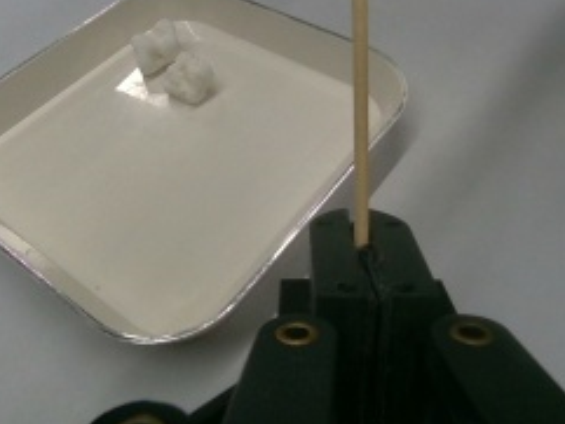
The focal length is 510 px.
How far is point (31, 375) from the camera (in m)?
0.16
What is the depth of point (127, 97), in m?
0.23
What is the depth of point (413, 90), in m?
0.22
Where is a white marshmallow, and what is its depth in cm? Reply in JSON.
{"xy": [155, 43], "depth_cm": 22.7}
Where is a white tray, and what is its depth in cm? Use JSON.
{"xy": [146, 195], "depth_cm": 19.6}
